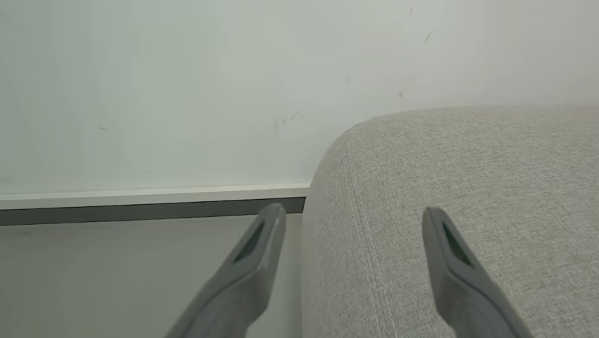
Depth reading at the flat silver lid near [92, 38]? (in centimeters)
Flat silver lid not visible
depth from camera for point [156, 151]
(in centimeters)
Around 63.0 cm
Estimate depth: the baseboard near [101, 201]. (in centimeters)
Around 67.2 cm
